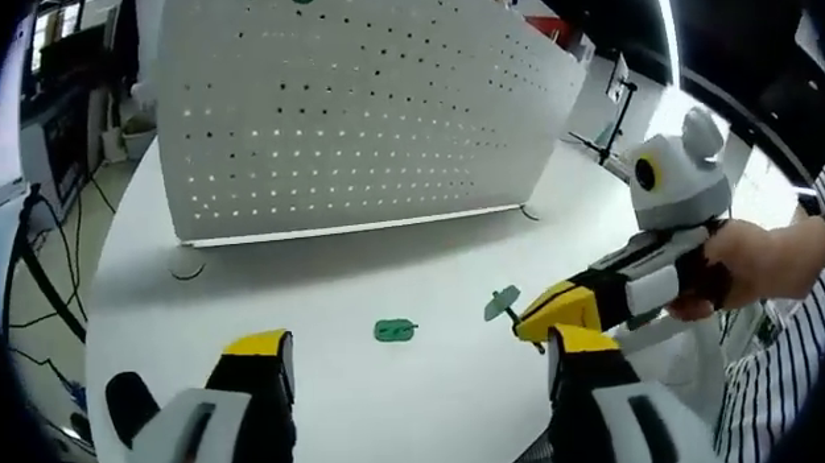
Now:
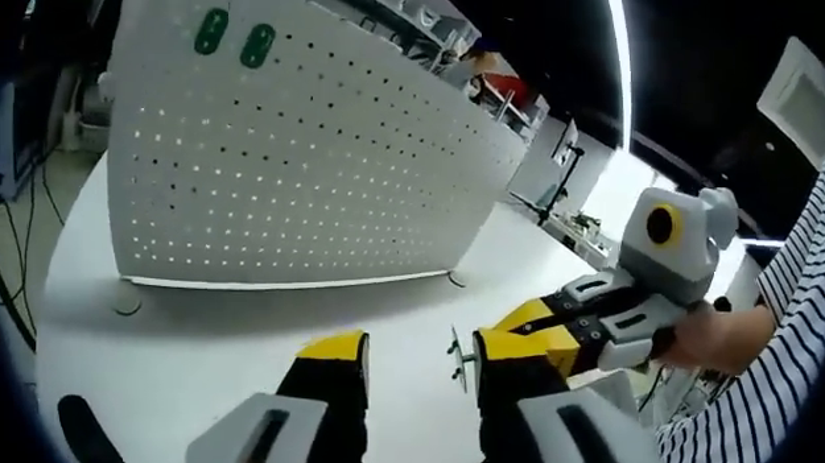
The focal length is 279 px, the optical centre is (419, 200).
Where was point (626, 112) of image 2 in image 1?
[672, 48]
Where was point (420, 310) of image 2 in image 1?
[499, 243]
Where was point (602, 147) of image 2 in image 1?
[653, 83]
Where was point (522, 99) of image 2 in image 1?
[566, 39]
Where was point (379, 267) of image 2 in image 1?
[454, 201]
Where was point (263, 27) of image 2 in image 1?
out of view
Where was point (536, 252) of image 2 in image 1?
[602, 189]
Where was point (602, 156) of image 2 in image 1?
[653, 93]
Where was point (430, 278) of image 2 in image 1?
[503, 213]
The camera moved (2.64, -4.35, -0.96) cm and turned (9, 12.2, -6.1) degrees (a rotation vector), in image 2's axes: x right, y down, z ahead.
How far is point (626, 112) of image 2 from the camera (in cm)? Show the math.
In image 1: (672, 48)
Lens distortion: too large to triangulate
Depth ≈ 298.7 cm
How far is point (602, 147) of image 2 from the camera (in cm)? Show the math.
In image 1: (653, 83)
Lens distortion: too large to triangulate
Depth ≈ 456.1 cm
